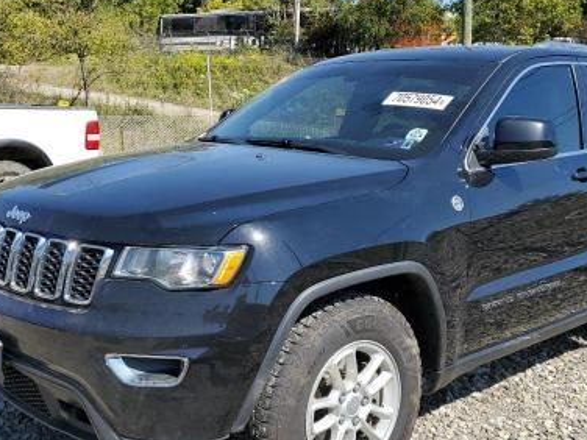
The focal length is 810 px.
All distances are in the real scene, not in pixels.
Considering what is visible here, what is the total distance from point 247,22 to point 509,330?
58797 millimetres

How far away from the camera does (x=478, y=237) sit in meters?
3.29

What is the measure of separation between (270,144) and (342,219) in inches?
40.1

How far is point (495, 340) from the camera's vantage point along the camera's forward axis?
3.50 meters

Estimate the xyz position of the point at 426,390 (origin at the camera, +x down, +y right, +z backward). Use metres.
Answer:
(0.70, 0.55, -3.26)

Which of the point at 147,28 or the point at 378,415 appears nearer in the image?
the point at 378,415

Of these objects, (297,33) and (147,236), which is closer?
(147,236)

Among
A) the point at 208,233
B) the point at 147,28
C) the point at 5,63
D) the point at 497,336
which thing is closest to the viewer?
the point at 208,233

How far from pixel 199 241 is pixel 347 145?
3.81 ft

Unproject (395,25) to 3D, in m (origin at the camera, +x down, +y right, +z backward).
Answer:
(-8.46, 4.48, -35.76)

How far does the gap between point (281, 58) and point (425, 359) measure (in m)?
31.7

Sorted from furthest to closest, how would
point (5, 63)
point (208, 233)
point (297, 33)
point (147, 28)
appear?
point (297, 33), point (147, 28), point (5, 63), point (208, 233)

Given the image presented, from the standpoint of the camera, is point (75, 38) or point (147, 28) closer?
point (75, 38)

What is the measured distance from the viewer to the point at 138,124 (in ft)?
46.7

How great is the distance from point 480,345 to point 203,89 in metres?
22.4

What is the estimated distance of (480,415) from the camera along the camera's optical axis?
3.85m

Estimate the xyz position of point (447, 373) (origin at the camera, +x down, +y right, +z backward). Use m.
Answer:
(0.63, 0.63, -3.27)

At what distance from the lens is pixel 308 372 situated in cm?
267

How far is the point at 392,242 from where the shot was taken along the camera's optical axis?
2926 mm

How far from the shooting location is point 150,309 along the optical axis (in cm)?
250

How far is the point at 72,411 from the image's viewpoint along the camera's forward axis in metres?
2.76

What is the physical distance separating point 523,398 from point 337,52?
123 feet

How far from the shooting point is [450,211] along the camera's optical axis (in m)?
3.17
